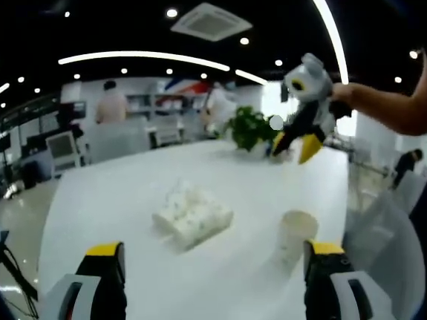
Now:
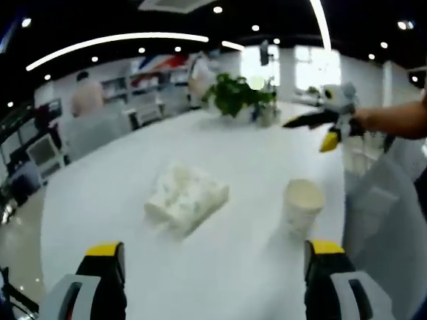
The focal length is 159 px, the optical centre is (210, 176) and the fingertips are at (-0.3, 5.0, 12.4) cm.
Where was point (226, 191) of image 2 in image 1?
[230, 217]
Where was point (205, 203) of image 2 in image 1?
[209, 224]
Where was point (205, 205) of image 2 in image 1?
[209, 226]
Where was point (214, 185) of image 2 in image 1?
[220, 209]
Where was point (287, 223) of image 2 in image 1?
[281, 250]
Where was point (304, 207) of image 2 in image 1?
[298, 235]
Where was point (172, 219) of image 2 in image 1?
[177, 233]
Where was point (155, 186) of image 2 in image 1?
[166, 202]
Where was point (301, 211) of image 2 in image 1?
[295, 238]
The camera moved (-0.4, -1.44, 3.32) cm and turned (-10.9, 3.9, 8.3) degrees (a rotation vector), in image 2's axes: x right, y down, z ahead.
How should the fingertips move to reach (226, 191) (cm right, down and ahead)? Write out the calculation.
Match in image 1: (230, 217)
Lens distortion: small
Without the rotation = (230, 217) rotated by (10.9, -3.9, -8.3) degrees = (222, 183)
Shift in y = 183 - 191 = -8 px, too small to triangulate
Depth: about 34.2 cm
Right of the camera: about 3.6 cm
Down from the camera: about 3.4 cm
Offset = (right, down, depth) - fingertips = (3.6, 3.4, 34.2) - (-0.3, 5.0, 12.4) = (3.9, -1.6, 21.8) cm
Between the fingers? no
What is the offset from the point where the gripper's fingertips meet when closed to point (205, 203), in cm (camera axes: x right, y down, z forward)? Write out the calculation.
Match in image 1: (209, 224)
Lens distortion: too large to triangulate
Depth: about 29.9 cm
Right of the camera = (x - centre x) * depth / focal length = (205 - 210) * 29.9 / 159 = -0.9 cm
Down from the camera = (y - centre y) * depth / focal length = (203 - 176) * 29.9 / 159 = 5.1 cm
Offset = (right, down, depth) - fingertips = (-0.9, 5.1, 29.9) - (-0.3, 5.0, 12.4) = (-0.6, 0.1, 17.5) cm
Between the fingers? no
